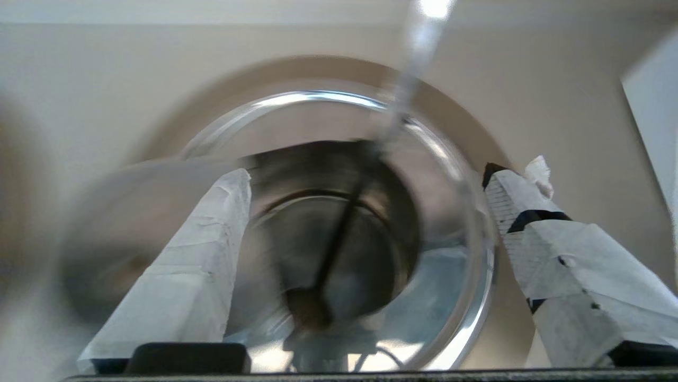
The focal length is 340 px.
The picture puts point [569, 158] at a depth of 0.281 m.
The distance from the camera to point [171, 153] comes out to 0.263 m.
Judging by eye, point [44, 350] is 0.217 m from the camera.
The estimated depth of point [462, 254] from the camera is 0.246 m.
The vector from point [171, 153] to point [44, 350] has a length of 0.151 m.
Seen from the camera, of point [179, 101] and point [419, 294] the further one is point [179, 101].
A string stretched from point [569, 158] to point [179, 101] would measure 0.329 m.
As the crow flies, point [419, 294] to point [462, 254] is 0.043 m.
